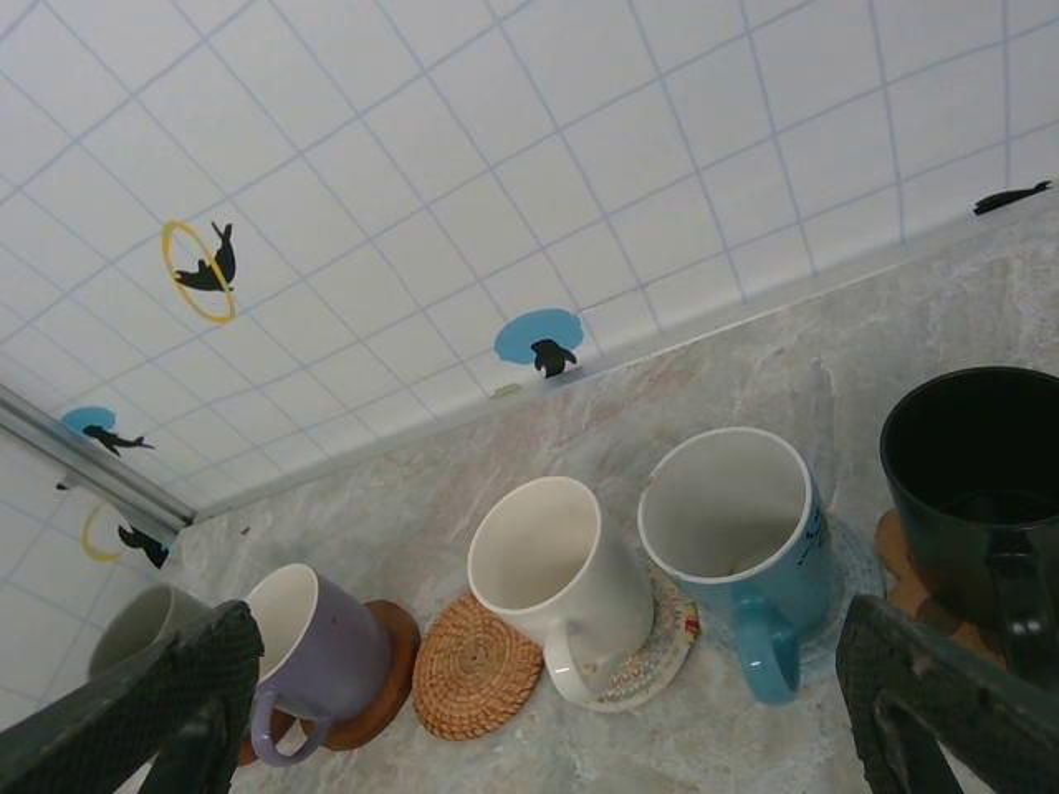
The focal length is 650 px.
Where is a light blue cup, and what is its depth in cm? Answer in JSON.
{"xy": [730, 516], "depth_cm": 35.4}
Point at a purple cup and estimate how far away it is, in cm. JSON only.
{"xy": [325, 662], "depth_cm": 41.9}
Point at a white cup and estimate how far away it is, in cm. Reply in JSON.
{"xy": [550, 566], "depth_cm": 39.6}
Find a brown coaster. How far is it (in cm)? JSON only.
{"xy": [475, 669], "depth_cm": 43.7}
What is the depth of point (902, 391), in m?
0.411
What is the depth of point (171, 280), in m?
0.597
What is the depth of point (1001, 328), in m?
0.404
